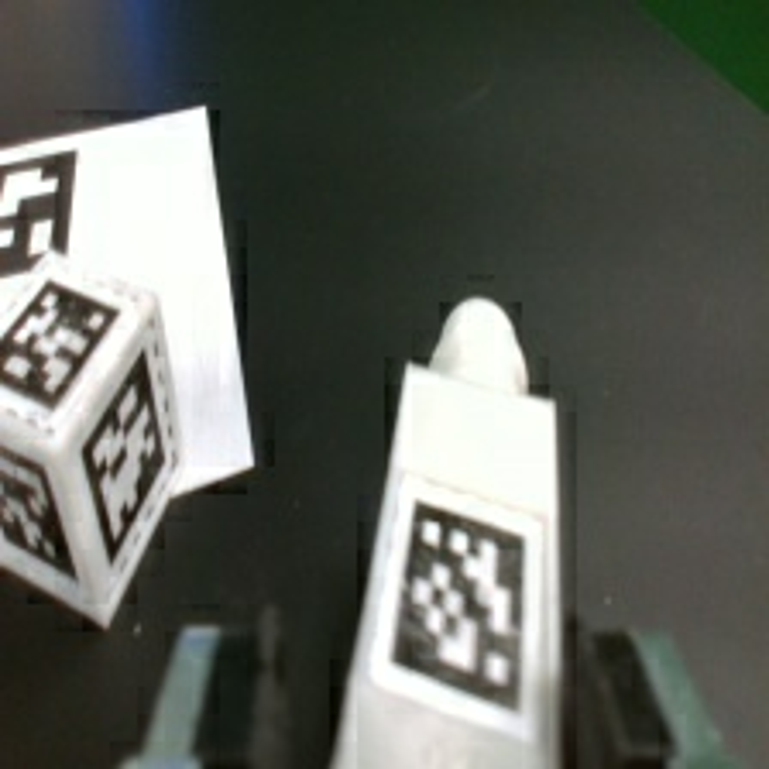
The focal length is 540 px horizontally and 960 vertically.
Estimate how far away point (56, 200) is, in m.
0.199
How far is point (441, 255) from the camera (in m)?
0.190
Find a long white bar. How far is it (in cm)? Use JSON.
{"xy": [468, 516], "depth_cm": 9.7}
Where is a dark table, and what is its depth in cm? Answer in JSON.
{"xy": [653, 207], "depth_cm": 20.8}
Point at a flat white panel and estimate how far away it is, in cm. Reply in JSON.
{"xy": [156, 207], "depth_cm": 19.9}
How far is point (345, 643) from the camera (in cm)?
12.0
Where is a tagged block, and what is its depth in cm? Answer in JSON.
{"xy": [87, 430], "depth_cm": 10.8}
